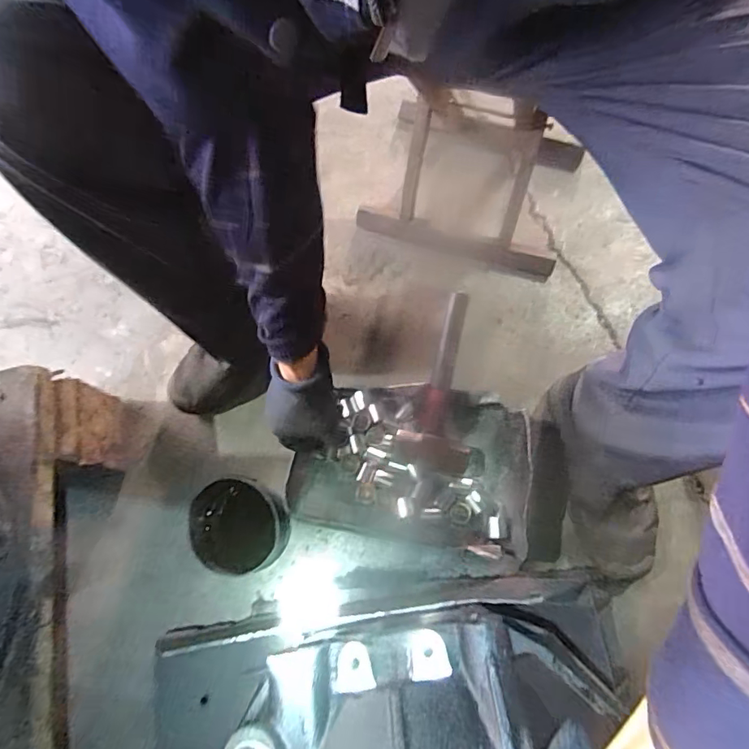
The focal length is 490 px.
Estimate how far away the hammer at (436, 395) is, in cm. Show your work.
Edges: (453, 293), (449, 474)
Real span across the line of sight ≈ 26.1 cm
Span in the image = √((453 - 449)² + (474 - 293)²) = 181 px
Distance from the camera = focal length · real span / span in the image = 490 · 26.1 / 181 = 70.7 cm
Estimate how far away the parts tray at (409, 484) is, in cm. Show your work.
Edges: (295, 455), (567, 501)
Real span across the line of sight ≈ 37.4 cm
Span in the image = √((567 - 295)² + (501 - 455)²) = 276 px
Distance from the camera = focal length · real span / span in the image = 490 · 37.4 / 276 = 66.4 cm
